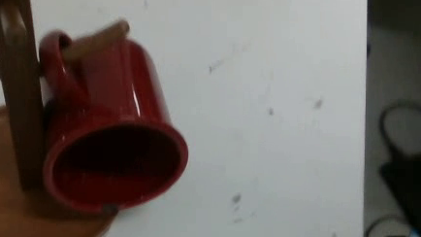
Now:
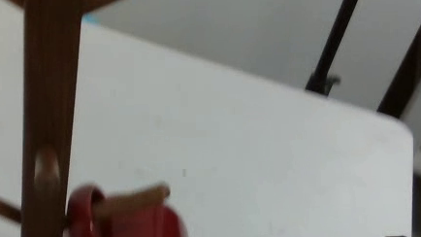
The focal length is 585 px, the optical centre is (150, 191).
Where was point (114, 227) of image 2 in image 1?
[85, 69]
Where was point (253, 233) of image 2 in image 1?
[219, 55]
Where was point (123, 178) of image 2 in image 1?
[88, 18]
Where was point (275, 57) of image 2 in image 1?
out of view
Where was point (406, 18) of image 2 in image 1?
out of view
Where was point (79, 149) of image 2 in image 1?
out of view
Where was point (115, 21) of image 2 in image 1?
out of view
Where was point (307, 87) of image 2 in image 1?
out of view
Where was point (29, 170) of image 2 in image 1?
out of view
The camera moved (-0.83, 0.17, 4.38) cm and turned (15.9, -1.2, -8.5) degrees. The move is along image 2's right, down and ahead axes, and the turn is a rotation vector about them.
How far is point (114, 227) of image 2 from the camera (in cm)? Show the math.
Match in image 1: (85, 69)
Lens distortion: small
With the camera's turn undone = (85, 69) rotated by (-15.9, 1.2, 8.5) degrees = (105, 225)
Disparity in x = 105 - 114 = -9 px, too small to triangulate
Depth by eye ≈ 34.8 cm
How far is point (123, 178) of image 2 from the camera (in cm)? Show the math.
Match in image 1: (88, 18)
Lens distortion: small
With the camera's turn undone = (88, 18) rotated by (-15.9, 1.2, 8.5) degrees = (116, 179)
Disparity in x = 116 - 123 = -7 px, too small to triangulate
Depth by eye ≈ 54.9 cm
